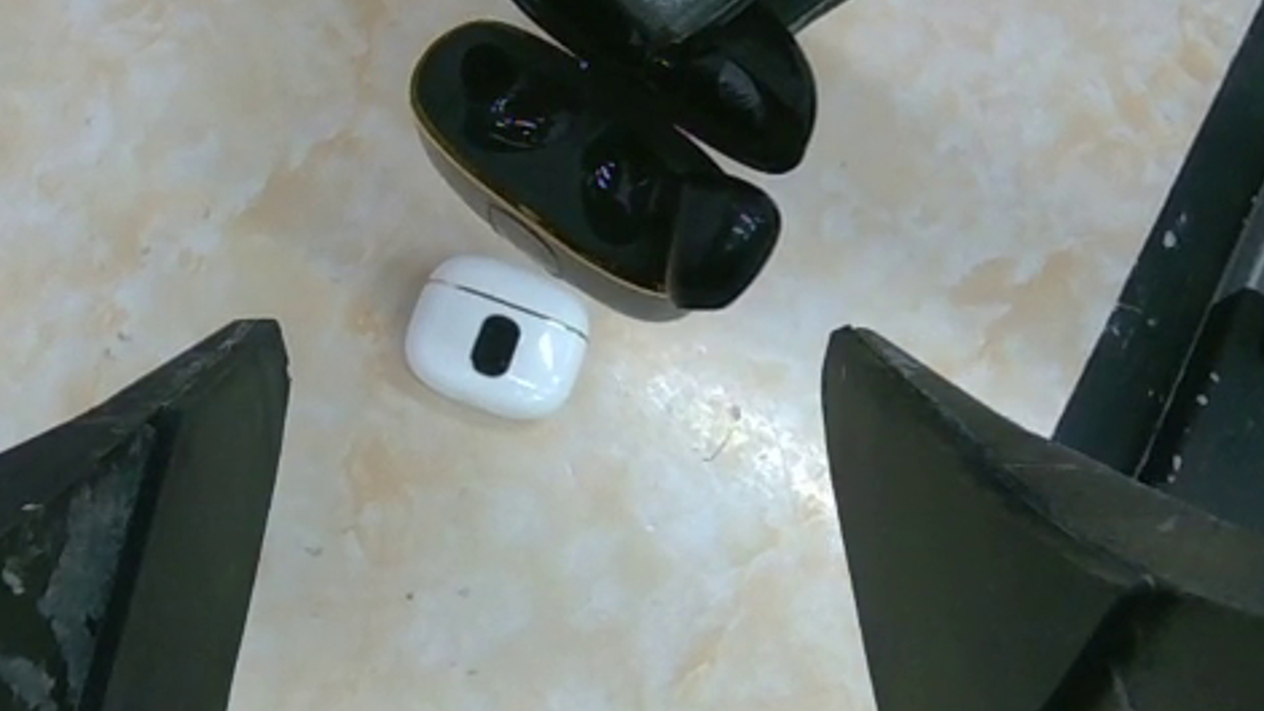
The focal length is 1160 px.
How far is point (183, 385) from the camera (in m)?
0.117
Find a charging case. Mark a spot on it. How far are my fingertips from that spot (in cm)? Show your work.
Where the fingertips would meet: at (544, 360), depth ≈ 14.9 cm
Charging case: at (562, 127), depth ≈ 16.2 cm
Forward = object depth − fingertip depth = 16.2 − 14.9 = 1.3 cm
Right of the fingertips ≈ 0.2 cm
Down from the fingertips ≈ -3.1 cm
Total distance = √(forward² + right² + down²) = √(1.3² + 0.2² + (-3.1)²) = 3.4 cm
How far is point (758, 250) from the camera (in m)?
0.150
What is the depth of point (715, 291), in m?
0.151
